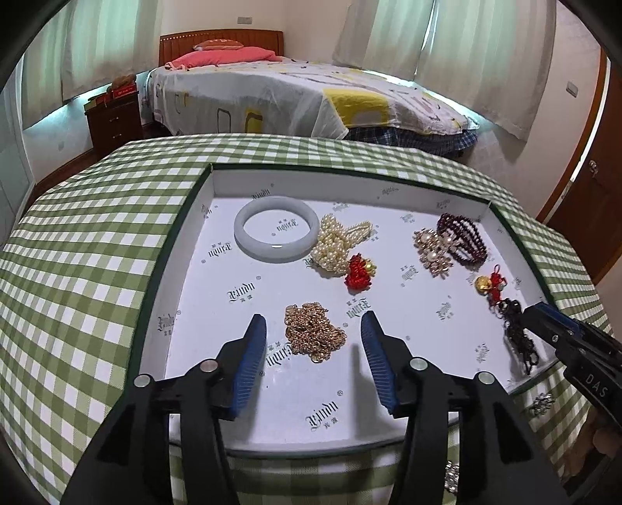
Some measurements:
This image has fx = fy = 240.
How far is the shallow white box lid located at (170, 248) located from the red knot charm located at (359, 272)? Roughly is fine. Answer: Close to 13 cm.
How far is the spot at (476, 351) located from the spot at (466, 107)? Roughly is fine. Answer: Close to 165 cm.
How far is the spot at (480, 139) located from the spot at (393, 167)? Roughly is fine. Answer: Close to 155 cm.
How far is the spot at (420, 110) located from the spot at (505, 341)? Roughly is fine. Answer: Close to 90 cm.
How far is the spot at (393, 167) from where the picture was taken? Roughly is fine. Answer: I'd estimate 29 cm.
